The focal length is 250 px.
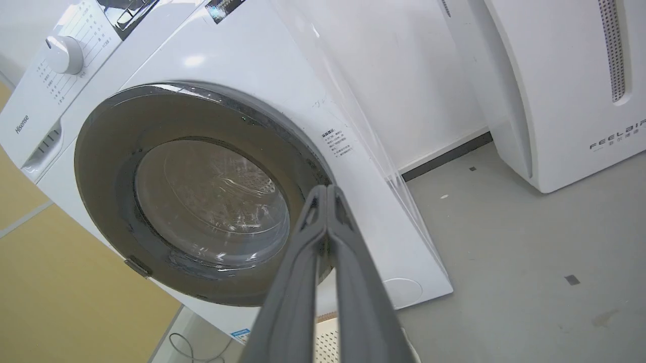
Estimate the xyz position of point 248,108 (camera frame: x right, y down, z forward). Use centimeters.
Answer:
(-9.5, -9.2, 32.6)

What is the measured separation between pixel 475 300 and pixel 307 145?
0.516m

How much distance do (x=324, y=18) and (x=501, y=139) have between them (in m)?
0.608

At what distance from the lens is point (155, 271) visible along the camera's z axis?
53.7cm

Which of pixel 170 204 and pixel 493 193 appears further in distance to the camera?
pixel 493 193

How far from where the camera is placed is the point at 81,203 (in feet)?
1.618

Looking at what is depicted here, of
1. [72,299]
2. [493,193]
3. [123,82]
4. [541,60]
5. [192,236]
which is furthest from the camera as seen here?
[72,299]

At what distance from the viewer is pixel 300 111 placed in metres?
0.363

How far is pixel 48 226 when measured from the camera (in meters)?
0.855

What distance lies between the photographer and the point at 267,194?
49.3cm

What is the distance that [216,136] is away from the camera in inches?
14.37

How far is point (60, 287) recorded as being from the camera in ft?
2.709

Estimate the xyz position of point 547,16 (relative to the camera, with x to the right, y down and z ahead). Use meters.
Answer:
(0.386, -0.276, 0.401)

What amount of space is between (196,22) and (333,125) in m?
0.223

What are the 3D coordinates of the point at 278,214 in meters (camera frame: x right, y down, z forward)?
(-0.087, 0.073, 0.506)

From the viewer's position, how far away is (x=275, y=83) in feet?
1.137

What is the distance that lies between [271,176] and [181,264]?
13.16 inches

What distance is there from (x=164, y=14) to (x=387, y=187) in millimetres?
403

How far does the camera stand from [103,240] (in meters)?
0.543

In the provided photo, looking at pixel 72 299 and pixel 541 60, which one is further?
pixel 72 299

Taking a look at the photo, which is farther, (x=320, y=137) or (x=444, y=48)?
(x=444, y=48)

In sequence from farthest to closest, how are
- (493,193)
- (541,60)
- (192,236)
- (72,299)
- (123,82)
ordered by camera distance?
(72,299) → (493,193) → (192,236) → (541,60) → (123,82)

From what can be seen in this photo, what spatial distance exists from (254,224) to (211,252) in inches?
5.23
